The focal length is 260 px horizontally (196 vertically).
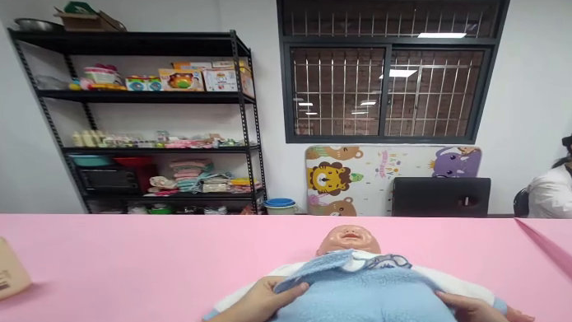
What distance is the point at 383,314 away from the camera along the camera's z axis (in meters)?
0.191

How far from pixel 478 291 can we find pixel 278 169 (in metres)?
2.204

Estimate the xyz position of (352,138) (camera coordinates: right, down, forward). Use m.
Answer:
(0.589, -0.251, 2.345)

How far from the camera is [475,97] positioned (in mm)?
2267

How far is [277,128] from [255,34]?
2.841 feet

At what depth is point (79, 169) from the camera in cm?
280.7

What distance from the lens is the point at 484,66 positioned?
7.180 ft

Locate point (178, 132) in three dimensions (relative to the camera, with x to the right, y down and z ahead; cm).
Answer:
(-86.7, -27.9, 250.9)

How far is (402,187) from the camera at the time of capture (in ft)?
7.443

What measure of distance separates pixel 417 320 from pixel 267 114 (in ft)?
7.660

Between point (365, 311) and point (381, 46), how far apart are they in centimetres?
253.1

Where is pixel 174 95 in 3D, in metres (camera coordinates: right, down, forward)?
(-0.812, -0.619, 2.387)

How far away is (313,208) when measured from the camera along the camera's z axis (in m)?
2.308

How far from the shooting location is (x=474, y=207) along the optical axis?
7.201 feet

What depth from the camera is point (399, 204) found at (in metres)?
2.263

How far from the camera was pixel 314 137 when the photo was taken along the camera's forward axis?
2380 millimetres

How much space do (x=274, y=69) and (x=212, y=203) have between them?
1559mm

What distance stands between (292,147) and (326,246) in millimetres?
1978
